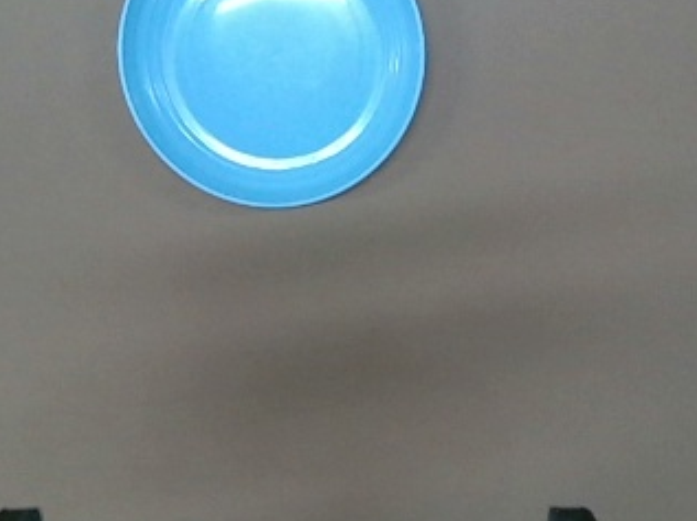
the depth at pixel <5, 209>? 59.3cm
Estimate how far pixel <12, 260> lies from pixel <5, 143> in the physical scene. 8.3cm
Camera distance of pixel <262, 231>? 59.4cm
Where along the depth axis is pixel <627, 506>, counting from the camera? 64.4cm
